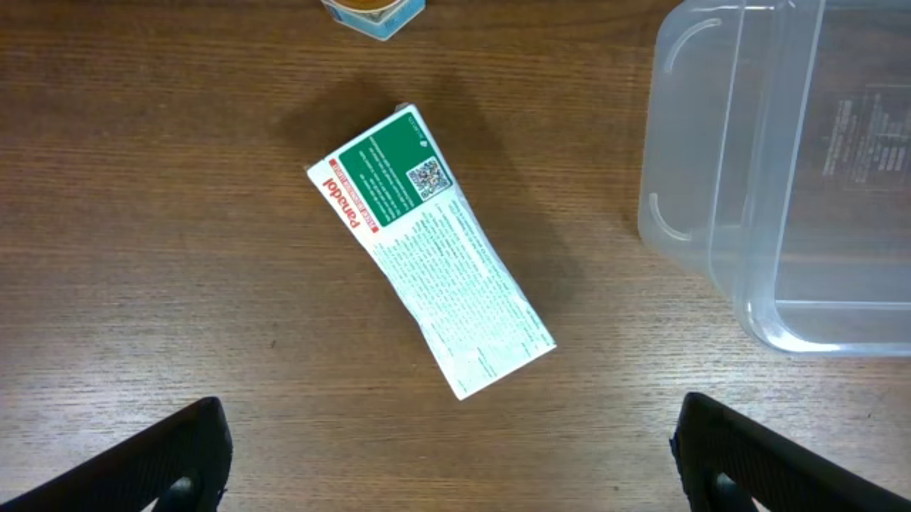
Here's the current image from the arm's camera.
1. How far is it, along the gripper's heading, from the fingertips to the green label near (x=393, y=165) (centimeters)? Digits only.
11.1
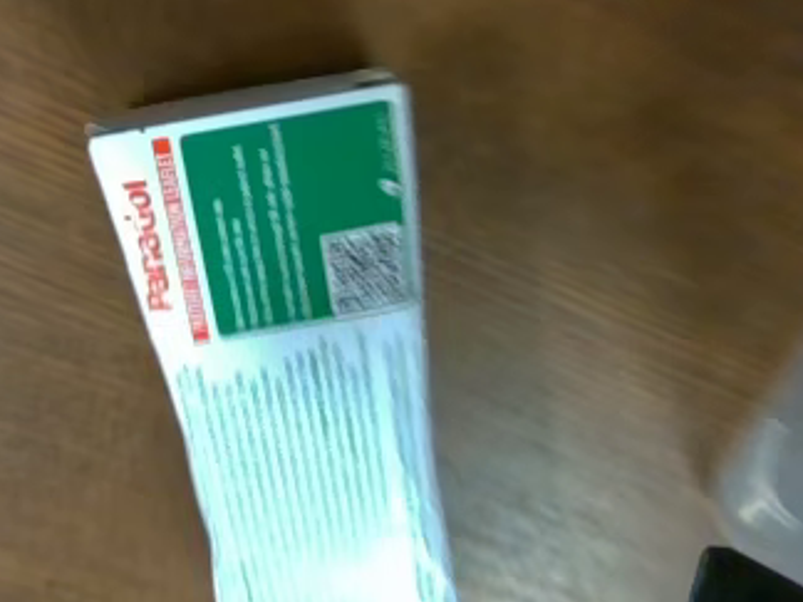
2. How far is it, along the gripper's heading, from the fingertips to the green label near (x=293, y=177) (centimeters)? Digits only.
5.5
